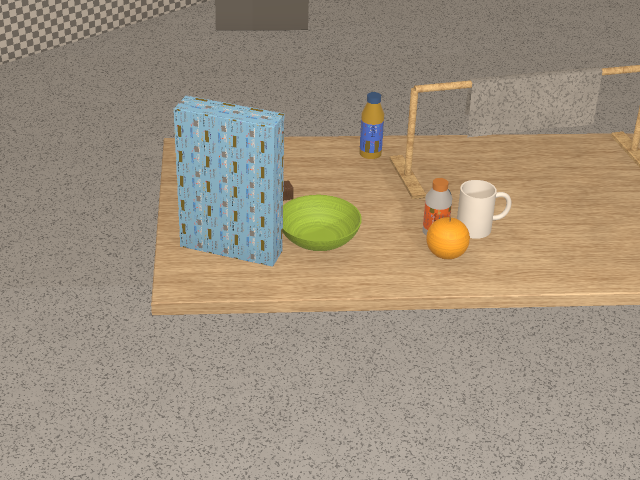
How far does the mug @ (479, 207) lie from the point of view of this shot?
2.23 m.
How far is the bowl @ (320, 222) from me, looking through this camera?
2.29 m.
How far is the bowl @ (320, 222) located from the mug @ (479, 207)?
0.31 m.
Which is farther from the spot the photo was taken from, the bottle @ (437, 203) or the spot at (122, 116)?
The spot at (122, 116).
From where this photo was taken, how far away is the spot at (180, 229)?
2.19 m.
